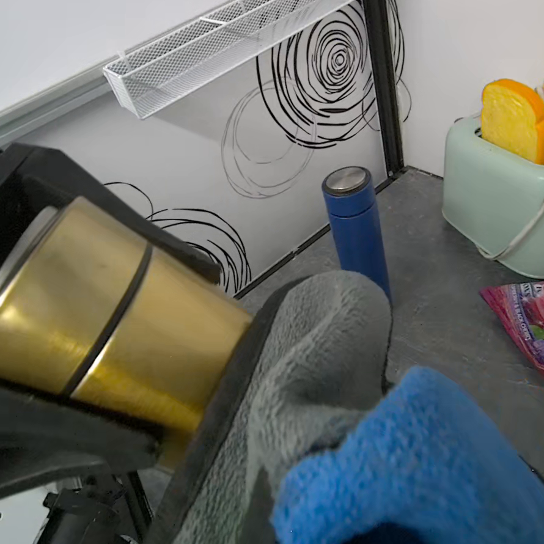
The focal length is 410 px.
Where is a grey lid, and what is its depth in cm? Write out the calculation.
Location: (348, 179)
Edges: (323, 186), (370, 174)
Span in the image = sqrt((370 - 323)**2 + (186 - 174)**2) = 49 px
Physical span ~ 5.7 cm
Depth = focal length * physical span / span in the image = 410 * 5.7 / 49 = 47.7 cm
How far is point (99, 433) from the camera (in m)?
0.114
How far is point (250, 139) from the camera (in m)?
0.714
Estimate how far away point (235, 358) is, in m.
0.131
